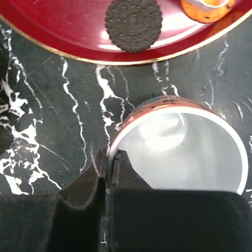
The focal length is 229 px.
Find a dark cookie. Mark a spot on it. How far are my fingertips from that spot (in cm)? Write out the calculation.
Where the fingertips would meet: pixel (112, 155), depth ≈ 14.9 cm
Dark cookie: pixel (133, 23), depth ≈ 19.6 cm
Ahead = object depth − fingertip depth = 19.6 − 14.9 = 4.7 cm
Right of the fingertips ≈ 1.6 cm
Down from the fingertips ≈ -10.8 cm
Distance = √(ahead² + right² + down²) = √(4.7² + 1.6² + (-10.8)²) = 11.9 cm
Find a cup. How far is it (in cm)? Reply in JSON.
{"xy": [180, 152], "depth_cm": 18.6}
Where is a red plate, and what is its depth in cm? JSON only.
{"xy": [74, 31], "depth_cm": 20.7}
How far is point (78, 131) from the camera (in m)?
0.241
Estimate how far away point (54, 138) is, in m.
0.246
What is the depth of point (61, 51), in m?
0.193
